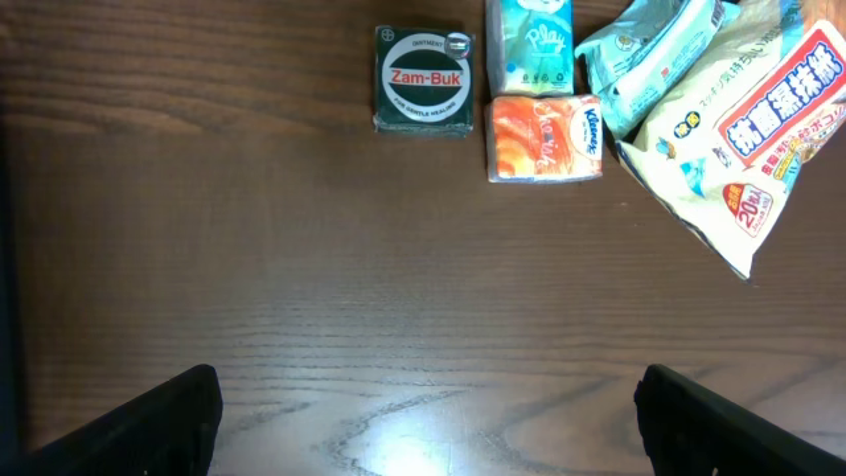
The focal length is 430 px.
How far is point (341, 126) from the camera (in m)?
0.29
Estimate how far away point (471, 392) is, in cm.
30.4
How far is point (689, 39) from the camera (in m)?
0.28
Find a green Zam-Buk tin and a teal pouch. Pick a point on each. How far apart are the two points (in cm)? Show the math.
Green Zam-Buk tin: pixel (424, 57), depth ≈ 26.9 cm
Teal pouch: pixel (644, 50), depth ≈ 27.0 cm
Gap in the image plane ≈ 13.9 cm
Depth gap = 27.0 - 26.9 = 0.1 cm
Distance = sqrt(gap in the image plane^2 + depth gap^2) = sqrt(13.9^2 + 0.1^2) = 13.9 cm
